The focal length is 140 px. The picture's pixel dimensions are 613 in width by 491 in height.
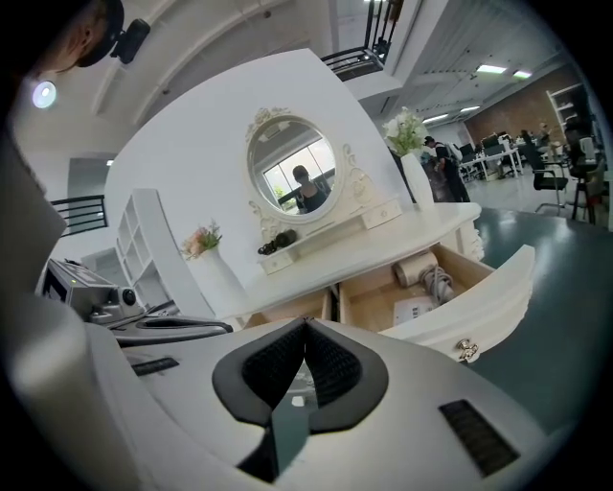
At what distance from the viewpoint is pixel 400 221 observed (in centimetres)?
48.3

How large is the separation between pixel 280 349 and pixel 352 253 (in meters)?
0.397

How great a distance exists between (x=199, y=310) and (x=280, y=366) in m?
1.357

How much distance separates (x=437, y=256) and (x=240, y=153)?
3.381ft

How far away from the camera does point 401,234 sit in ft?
1.218

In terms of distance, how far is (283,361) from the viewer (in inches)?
3.03

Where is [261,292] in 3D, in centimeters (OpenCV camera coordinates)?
(-17.5, 18.1, 52.5)

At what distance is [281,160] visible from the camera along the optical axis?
2.360 ft

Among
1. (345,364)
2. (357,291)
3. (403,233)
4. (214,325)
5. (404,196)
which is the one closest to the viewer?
(345,364)

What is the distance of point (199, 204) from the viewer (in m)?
0.864

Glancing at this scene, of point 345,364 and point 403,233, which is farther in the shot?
point 403,233

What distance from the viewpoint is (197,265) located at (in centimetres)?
102.1

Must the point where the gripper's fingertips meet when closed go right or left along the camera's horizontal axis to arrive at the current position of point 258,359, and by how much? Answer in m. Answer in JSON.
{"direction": "left", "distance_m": 0.017}

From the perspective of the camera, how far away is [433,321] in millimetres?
142

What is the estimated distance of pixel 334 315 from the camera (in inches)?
14.56

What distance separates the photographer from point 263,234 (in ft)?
2.646

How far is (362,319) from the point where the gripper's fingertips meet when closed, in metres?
0.314

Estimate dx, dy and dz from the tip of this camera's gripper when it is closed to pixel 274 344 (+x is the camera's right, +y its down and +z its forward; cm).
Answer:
(-1.1, 0.3, -3.6)

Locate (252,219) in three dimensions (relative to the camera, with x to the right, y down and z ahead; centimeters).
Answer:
(-31.5, -14.9, 80.4)

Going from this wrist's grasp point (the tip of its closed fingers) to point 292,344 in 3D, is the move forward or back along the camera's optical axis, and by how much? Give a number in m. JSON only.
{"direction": "back", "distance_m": 0.020}

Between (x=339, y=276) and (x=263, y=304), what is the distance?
0.245 m

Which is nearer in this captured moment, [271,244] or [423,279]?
[423,279]

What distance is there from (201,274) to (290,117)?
1.285 m

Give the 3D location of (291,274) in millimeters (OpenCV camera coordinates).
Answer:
(-58, 115, 546)

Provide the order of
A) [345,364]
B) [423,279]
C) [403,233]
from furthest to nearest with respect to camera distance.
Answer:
[403,233], [423,279], [345,364]

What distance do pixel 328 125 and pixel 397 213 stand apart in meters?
0.554

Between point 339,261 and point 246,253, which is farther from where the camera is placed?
point 246,253
